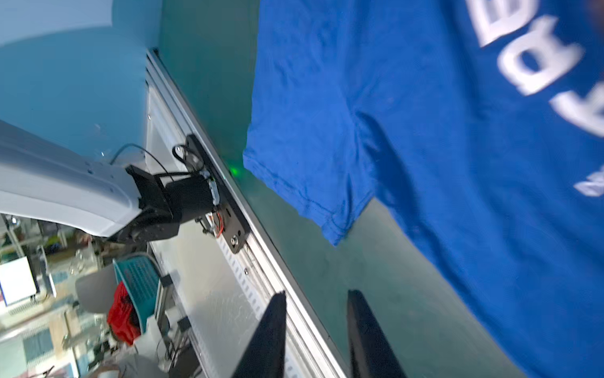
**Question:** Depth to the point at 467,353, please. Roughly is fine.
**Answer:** 8 inches

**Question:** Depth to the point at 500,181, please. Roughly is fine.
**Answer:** 6 inches

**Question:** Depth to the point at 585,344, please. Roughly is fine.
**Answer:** 6 inches

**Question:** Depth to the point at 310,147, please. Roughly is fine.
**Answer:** 10 inches

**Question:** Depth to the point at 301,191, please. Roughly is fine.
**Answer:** 11 inches

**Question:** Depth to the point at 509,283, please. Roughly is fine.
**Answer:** 7 inches

